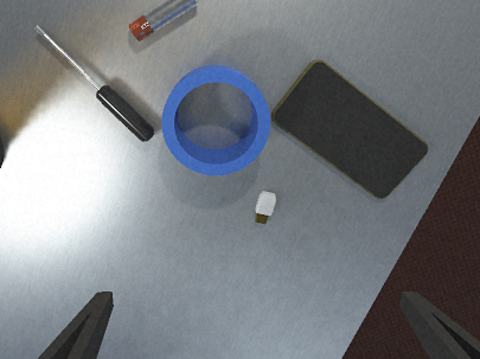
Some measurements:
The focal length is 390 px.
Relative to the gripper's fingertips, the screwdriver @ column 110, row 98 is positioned 11.3cm left, 0.7cm up and 28.0cm forward.
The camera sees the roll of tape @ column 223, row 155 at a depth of 38.2cm.
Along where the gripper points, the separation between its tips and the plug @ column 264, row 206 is 29.4cm.
